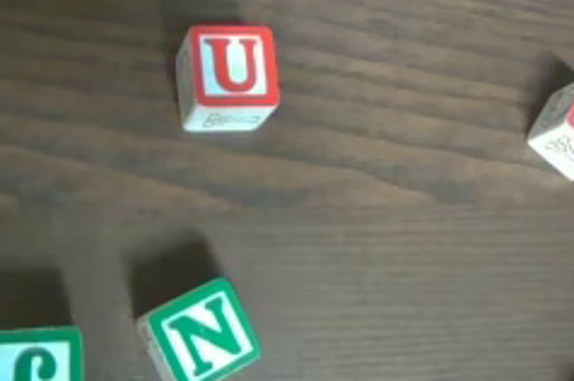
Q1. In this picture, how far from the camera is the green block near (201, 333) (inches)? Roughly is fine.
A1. about 10 inches

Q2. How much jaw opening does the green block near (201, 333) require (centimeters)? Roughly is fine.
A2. about 3 centimeters

